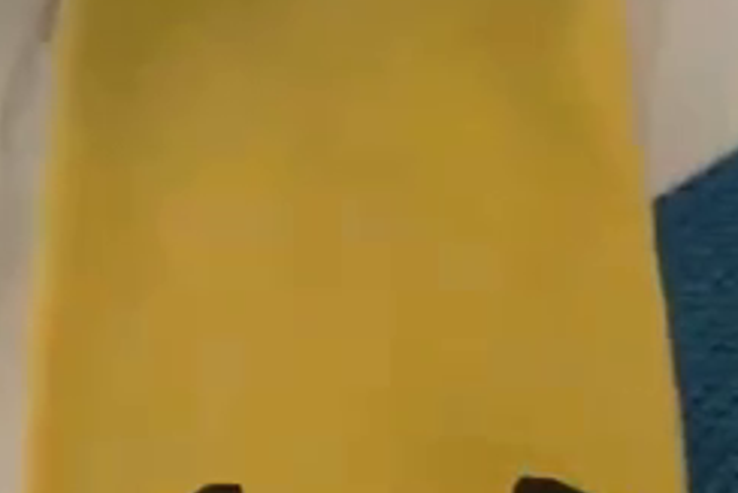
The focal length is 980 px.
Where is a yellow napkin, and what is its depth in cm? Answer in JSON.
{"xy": [349, 334], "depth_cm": 19.6}
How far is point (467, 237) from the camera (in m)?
0.198
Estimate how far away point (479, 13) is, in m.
0.209
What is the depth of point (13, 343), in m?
0.211
